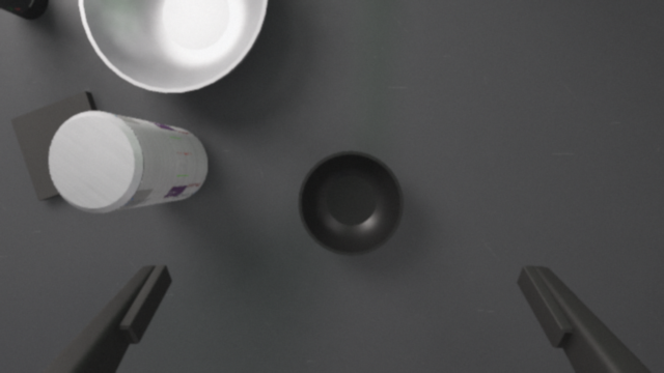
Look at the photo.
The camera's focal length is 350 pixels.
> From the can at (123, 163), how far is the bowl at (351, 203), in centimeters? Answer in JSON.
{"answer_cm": 19.2}
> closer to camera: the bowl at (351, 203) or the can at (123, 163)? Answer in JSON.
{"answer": "can"}
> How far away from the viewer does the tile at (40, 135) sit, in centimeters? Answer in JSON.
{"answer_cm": 36.2}
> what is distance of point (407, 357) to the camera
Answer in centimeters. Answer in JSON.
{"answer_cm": 34.5}
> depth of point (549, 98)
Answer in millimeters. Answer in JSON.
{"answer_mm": 319}
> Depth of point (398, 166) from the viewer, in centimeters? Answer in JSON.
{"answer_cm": 33.5}
